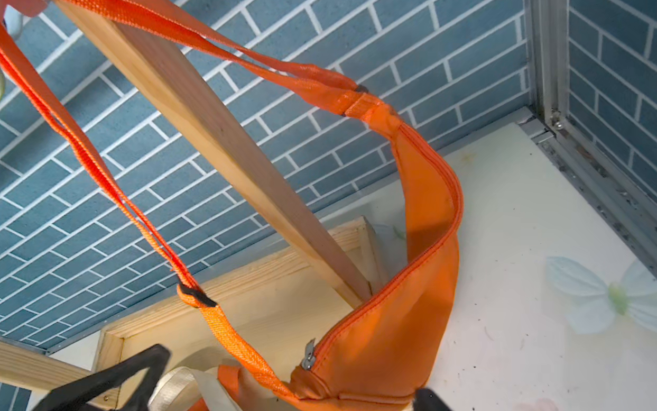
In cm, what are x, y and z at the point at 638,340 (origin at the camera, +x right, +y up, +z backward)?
(29.0, -12.0, -39.4)

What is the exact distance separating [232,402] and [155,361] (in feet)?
0.895

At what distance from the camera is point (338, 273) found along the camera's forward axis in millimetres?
358

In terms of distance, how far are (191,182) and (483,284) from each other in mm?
437

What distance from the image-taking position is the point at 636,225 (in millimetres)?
464

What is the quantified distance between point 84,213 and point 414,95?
0.557 m

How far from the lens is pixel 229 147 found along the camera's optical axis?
246 mm

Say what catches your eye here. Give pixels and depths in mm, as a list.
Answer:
- orange waist bag [391, 340]: 332 mm

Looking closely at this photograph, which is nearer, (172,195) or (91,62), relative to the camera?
(91,62)

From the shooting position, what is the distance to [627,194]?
1.628 ft

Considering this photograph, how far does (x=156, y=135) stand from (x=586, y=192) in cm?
56.4

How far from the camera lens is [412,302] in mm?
337

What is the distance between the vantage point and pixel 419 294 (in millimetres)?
342

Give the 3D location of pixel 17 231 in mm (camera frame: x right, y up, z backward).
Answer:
(-534, -42, -534)

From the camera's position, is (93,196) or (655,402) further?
(93,196)

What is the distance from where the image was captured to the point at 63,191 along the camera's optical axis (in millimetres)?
505

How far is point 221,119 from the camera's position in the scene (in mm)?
249

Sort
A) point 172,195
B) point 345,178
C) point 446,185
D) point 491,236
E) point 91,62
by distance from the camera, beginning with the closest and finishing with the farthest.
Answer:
point 446,185 → point 91,62 → point 491,236 → point 172,195 → point 345,178
